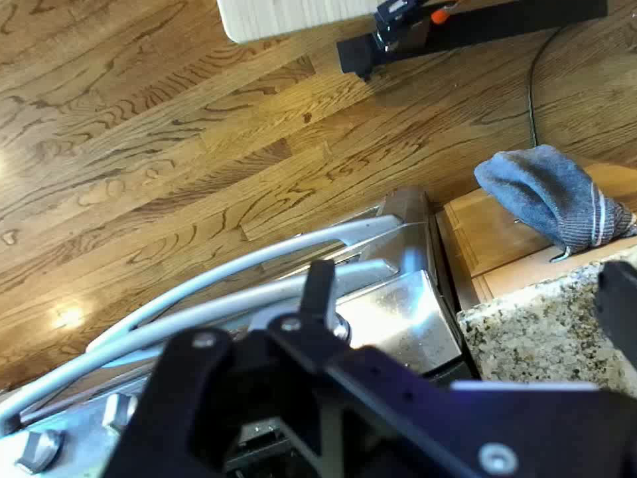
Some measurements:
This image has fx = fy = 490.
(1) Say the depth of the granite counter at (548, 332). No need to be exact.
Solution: Around 50 cm
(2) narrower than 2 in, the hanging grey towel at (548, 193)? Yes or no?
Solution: No
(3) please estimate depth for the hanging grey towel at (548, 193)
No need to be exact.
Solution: Around 65 cm
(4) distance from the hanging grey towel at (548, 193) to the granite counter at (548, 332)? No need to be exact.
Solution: Around 22 cm
